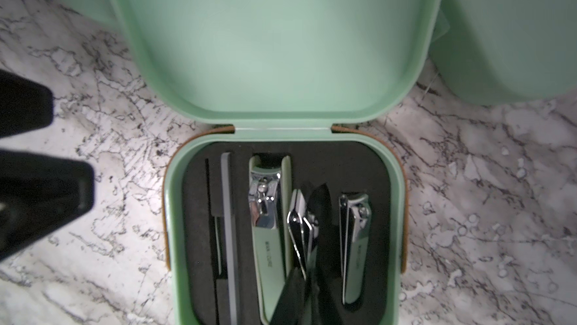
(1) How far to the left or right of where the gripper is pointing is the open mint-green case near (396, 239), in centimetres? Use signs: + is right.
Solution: +4.1
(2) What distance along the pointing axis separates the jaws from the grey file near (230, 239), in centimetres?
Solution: 1.7
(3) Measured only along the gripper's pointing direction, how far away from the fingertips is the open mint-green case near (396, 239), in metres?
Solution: 0.013
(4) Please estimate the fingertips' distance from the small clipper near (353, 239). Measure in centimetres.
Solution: 2.7
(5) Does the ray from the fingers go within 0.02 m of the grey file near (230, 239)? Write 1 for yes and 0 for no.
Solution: 0
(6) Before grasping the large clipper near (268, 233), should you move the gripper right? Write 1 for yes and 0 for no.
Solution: 0
